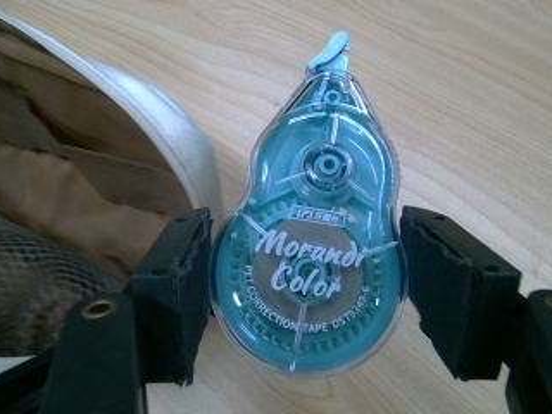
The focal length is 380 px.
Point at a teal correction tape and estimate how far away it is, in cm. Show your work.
Position in the image: (307, 285)
Edges: (294, 94), (316, 376)
Apparent size = √((316 − 294)² + (376 − 94)²) = 283 px
Real size ≈ 6.4 cm
Distance = focal length × real size ÷ apparent size = 380 × 6.4 ÷ 283 = 8.6 cm
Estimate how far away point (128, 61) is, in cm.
26.5
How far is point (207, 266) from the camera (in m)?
0.09
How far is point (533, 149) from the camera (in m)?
0.22
